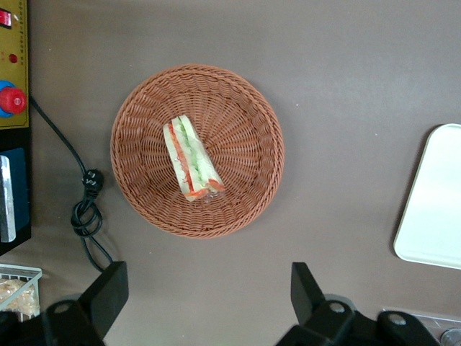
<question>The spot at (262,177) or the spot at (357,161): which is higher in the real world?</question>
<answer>The spot at (262,177).</answer>
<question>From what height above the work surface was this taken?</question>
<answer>51.4 centimeters.</answer>
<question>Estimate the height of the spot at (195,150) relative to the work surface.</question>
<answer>8.2 centimeters.</answer>
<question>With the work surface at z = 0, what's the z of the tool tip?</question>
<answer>36.8 centimeters.</answer>
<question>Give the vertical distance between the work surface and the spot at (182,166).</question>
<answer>9.9 centimeters.</answer>
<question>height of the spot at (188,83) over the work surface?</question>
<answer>2.9 centimeters.</answer>
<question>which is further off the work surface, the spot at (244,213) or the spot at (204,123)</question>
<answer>The spot at (244,213).</answer>
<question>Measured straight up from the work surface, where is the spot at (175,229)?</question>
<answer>5.5 centimeters.</answer>
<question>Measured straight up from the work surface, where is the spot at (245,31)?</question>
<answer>0.0 centimeters.</answer>
